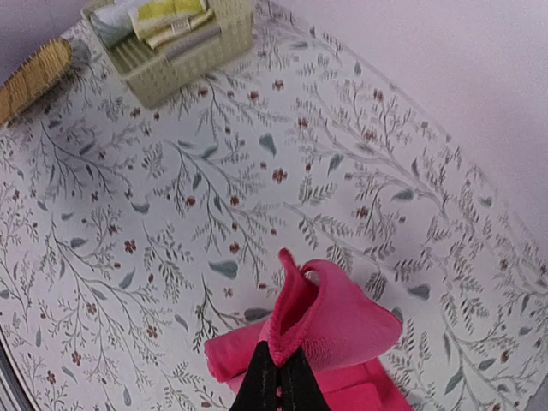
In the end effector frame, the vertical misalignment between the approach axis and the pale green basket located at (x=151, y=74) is 9.8 centimetres up.
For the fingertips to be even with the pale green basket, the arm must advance 30.7 centimetres.
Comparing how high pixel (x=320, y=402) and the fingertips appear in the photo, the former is lower.
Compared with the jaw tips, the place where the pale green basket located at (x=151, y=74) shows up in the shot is higher.
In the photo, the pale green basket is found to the left of the gripper.
